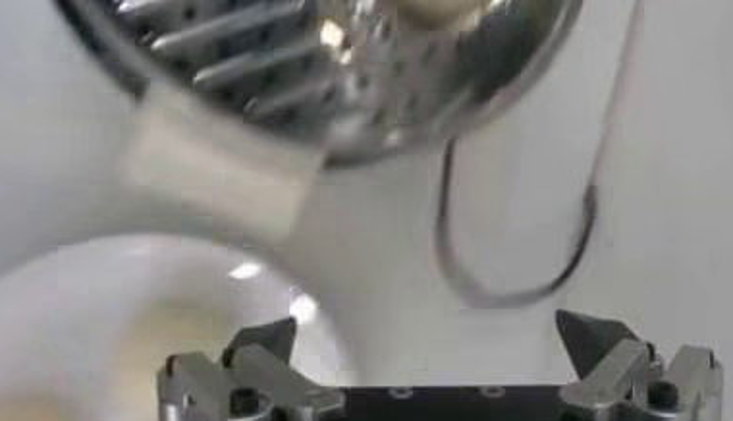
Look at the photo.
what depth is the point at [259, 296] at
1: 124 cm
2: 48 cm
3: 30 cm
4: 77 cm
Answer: 2
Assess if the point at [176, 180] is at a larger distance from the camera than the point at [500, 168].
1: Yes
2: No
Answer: 2
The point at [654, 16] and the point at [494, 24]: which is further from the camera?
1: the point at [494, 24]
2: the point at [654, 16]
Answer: 2
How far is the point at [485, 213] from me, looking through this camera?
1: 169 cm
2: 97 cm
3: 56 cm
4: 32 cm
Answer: 3
